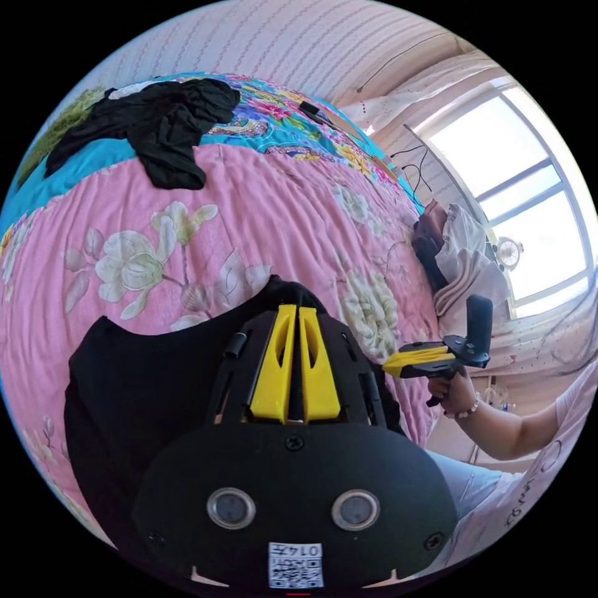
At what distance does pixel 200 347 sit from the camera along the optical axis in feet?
0.665

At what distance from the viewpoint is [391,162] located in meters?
0.894

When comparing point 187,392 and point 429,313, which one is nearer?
point 187,392

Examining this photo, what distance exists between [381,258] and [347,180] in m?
0.319

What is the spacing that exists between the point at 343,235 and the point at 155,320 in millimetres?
417

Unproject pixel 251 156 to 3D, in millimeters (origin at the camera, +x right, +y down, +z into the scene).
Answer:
(-127, -382, 341)

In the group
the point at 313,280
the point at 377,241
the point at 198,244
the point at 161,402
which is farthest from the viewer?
the point at 377,241

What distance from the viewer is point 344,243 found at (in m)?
0.402

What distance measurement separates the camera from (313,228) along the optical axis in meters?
0.355

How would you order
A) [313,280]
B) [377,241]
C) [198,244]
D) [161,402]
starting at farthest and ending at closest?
[377,241] → [313,280] → [198,244] → [161,402]

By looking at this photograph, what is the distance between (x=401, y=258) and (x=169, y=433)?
738mm

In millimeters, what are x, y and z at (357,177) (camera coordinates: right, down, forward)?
(235, -537, 597)

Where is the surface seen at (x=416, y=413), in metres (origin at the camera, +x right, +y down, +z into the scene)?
(0.348, 0.327, 0.404)

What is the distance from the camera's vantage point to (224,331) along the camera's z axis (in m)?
0.225

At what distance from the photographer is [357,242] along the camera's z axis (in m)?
0.430

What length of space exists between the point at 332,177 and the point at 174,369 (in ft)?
2.092

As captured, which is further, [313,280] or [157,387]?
[313,280]

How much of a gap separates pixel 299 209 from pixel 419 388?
1.953 ft

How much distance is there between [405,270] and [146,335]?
697 mm

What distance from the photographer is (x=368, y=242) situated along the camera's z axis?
1.508 ft

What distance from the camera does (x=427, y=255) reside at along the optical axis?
640mm

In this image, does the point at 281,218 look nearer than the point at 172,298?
No

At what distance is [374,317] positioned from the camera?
403 mm
